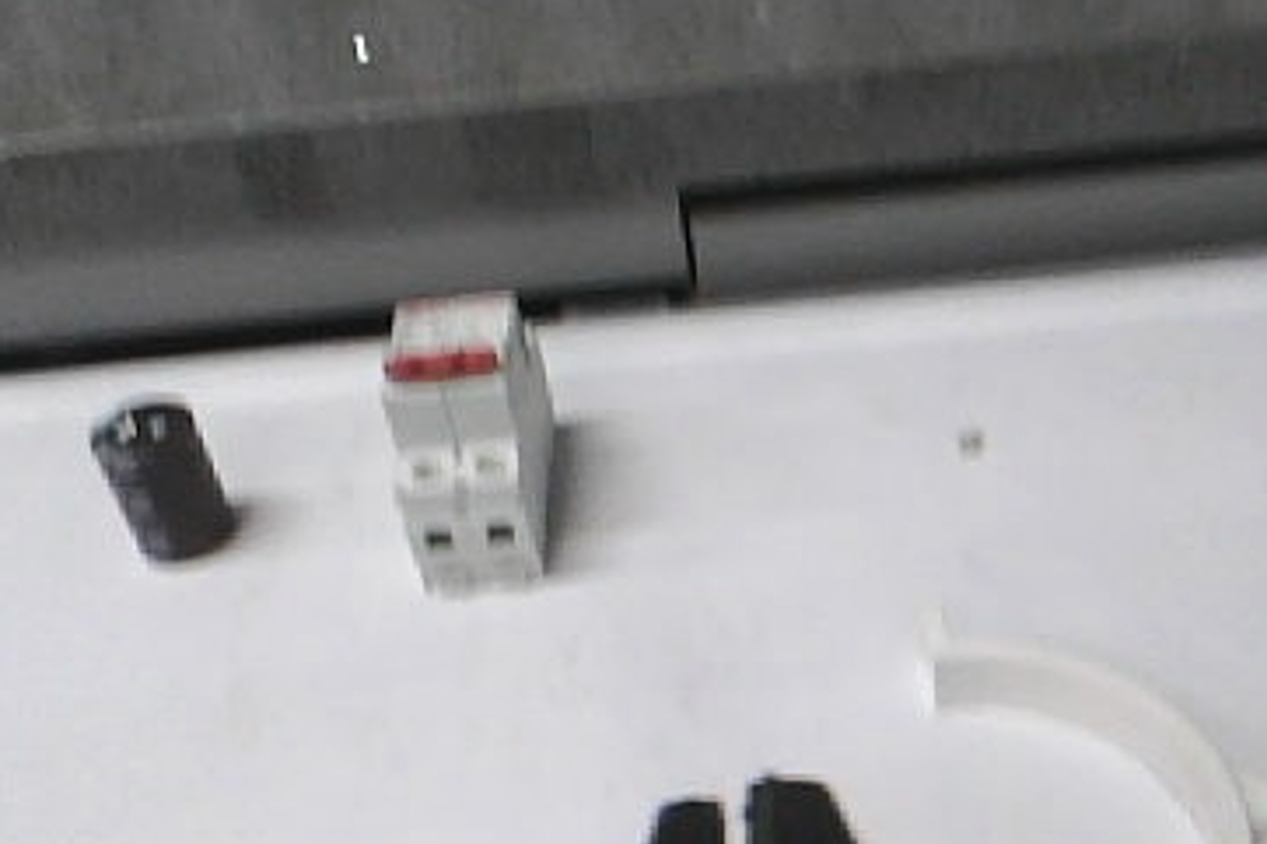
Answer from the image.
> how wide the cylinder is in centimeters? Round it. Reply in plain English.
The estimated width of the cylinder is 3 cm.
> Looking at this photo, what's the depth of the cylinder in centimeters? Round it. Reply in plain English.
The distance between the lens and the cylinder is 50 cm.
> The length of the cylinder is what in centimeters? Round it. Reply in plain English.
The maximum extent of the cylinder is roughly 5 cm.
